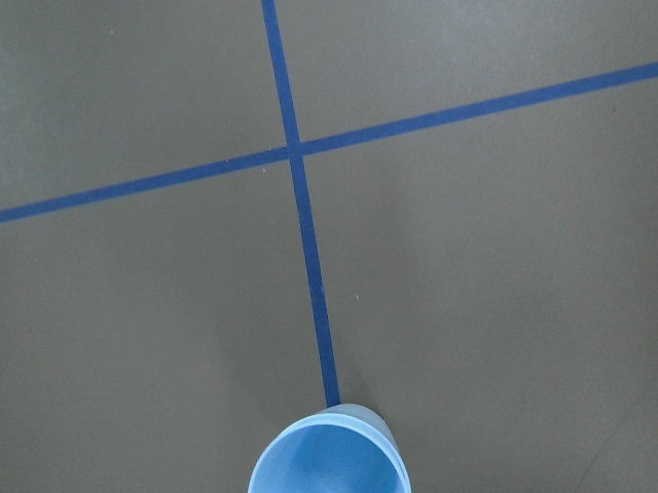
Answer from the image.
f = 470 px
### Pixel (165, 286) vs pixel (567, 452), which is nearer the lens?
Pixel (567, 452)

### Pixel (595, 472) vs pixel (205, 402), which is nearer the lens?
Pixel (595, 472)

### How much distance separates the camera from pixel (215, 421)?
Roughly 332 mm

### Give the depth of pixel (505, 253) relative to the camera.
Roughly 315 mm

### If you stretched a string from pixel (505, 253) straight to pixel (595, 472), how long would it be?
Roughly 145 mm

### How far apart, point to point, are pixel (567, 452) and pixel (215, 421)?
Roughly 231 mm

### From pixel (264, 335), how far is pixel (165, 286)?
Roughly 84 mm

